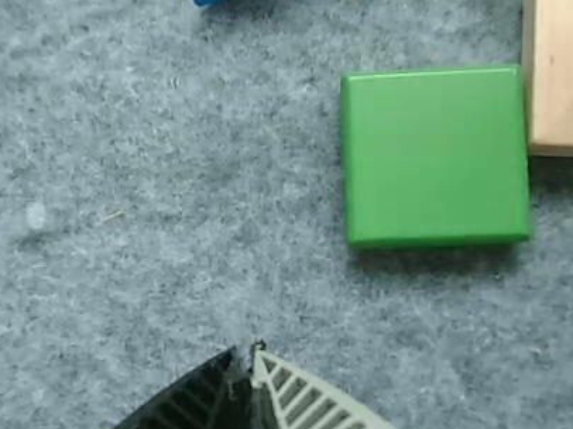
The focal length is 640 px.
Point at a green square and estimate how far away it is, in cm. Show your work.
Pixel: (435, 162)
Endpoints: (345, 163), (525, 152)
Span in pixels = sqrt((525 - 345)^2 + (163 - 152)^2) = 180 px
Physical span ≈ 3.5 cm
Distance = focal length * physical span / span in pixels = 640 * 3.5 / 180 = 12.4 cm
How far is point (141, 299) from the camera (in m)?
0.137
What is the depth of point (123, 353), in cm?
13.6
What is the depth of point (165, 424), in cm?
10.5
